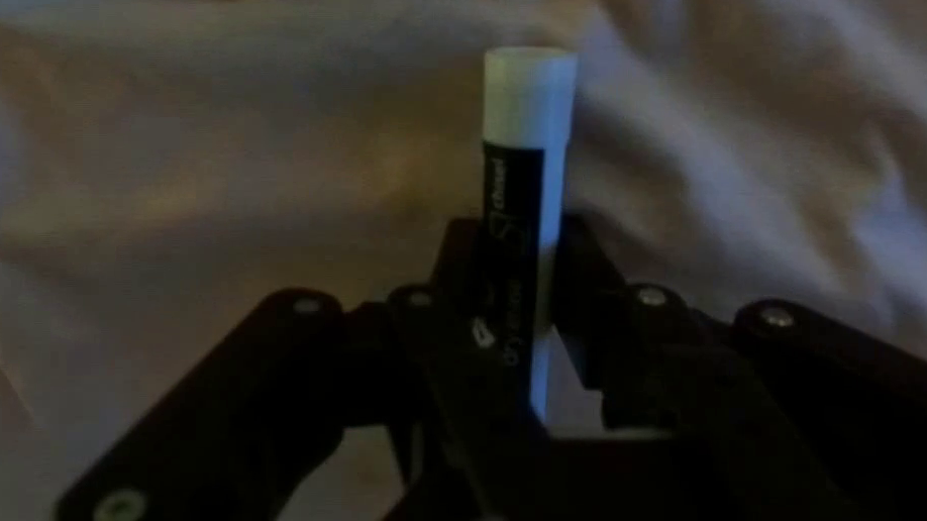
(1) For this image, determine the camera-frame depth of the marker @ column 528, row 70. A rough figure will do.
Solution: Looks like 15 cm.
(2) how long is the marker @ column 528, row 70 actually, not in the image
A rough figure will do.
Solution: About 7 cm, I think.
